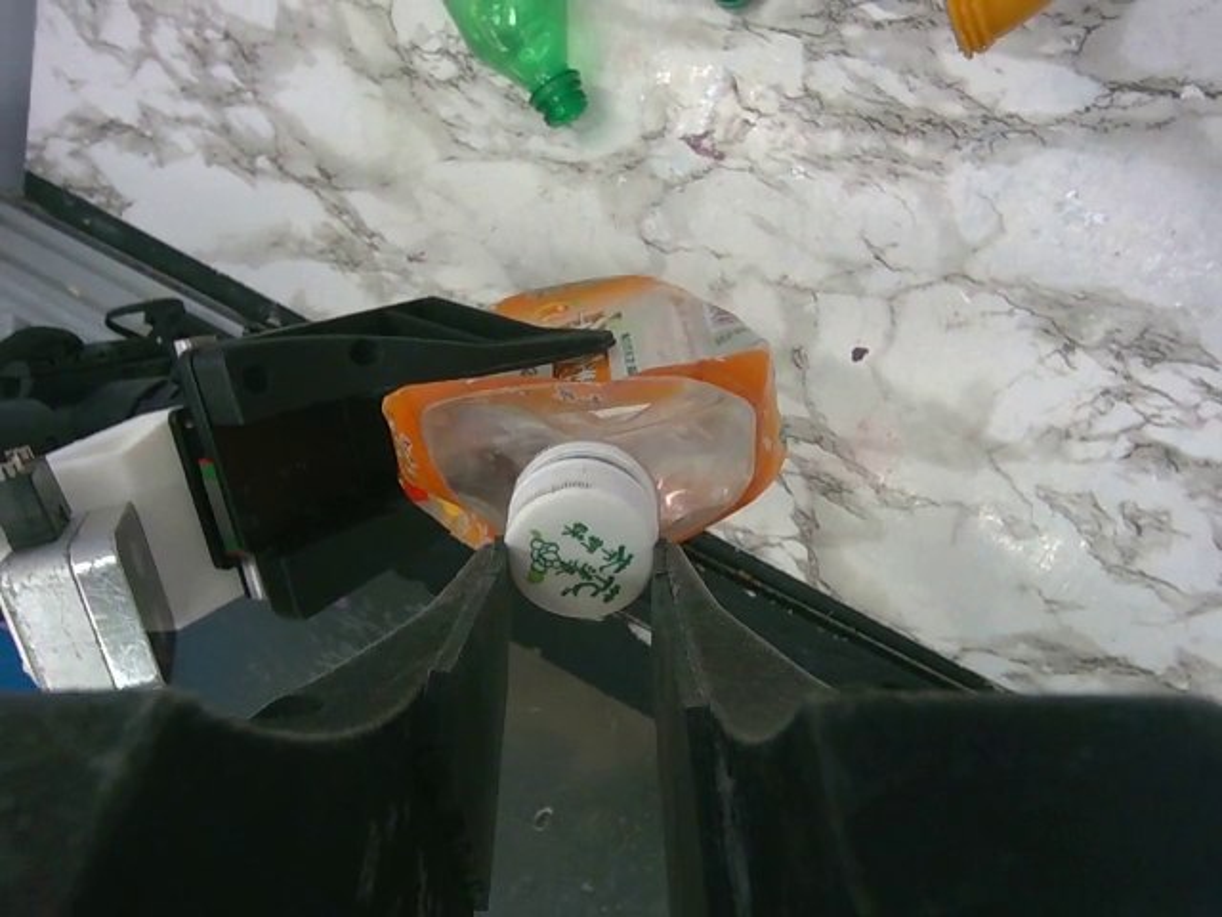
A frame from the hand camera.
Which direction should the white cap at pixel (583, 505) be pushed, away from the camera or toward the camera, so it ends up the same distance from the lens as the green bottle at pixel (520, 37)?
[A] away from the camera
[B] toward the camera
[A] away from the camera

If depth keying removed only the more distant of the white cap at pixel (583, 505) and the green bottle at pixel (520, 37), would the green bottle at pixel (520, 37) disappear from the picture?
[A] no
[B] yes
[B] yes

